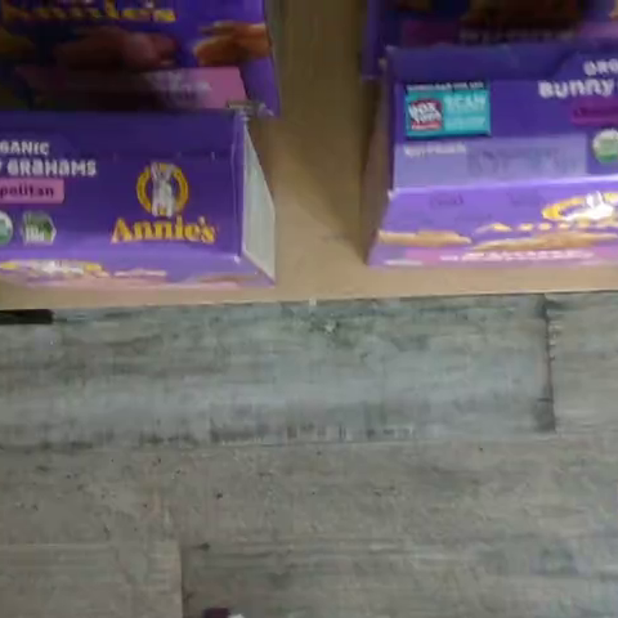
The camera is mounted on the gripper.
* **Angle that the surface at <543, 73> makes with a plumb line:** 79°
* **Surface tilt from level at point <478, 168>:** 9°
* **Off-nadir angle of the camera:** 5°
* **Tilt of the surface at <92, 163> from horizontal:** 3°
